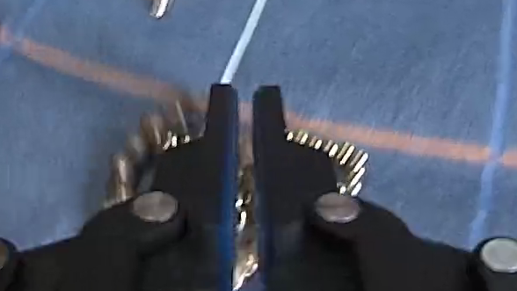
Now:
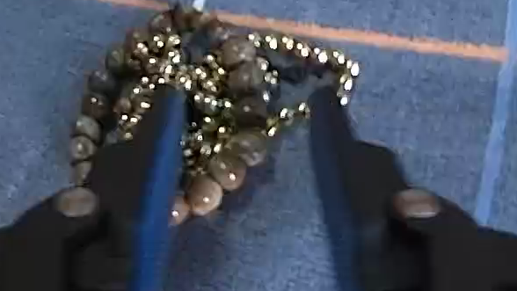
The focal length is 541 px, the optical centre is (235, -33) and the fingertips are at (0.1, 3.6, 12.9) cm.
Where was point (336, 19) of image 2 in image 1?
[345, 118]
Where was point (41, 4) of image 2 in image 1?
[68, 85]
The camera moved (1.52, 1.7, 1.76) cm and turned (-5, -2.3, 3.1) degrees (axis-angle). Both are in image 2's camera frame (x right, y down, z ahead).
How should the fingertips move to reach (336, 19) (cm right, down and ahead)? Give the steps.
Same point in image 1: (345, 118)
Lens distortion: too large to triangulate
Depth: about 14.7 cm
Right of the camera = (x - centre x) * depth / focal length = (336 - 235) * 14.7 / 541 = 2.7 cm
Down from the camera = (y - centre y) * depth / focal length = (19 - (-33)) * 14.7 / 541 = 1.4 cm
From the fingertips = (right, down, depth) - fingertips = (2.7, 1.4, 14.7) - (0.1, 3.6, 12.9) = (2.6, -2.2, 1.8) cm
Would the fingertips close on that exact spot? no
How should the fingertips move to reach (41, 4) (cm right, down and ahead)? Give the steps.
Same point in image 1: (68, 85)
Lens distortion: small
Corrected for the turn = (68, 85) rotated by (5, 2.3, -3.1) degrees = (99, 43)
Shift in x = 99 - 41 = 58 px
Pixels from centre = 99 - 235 = -136 px
Depth = (focal length * move right - pixels from centre * move ahead) / shift = (541 * 1.52 - (-136) * 1.76) / 58 = (822.32 - (-239.36)) / 58 = 1061.68 / 58 = 18.3 cm
Right of the camera: about -6.9 cm
Down from the camera: about 1.3 cm
From the fingertips = (right, down, depth) - fingertips = (-6.9, 1.3, 18.3) - (0.1, 3.6, 12.9) = (-7.0, -2.3, 5.4) cm
Would the fingertips close on that exact spot? no
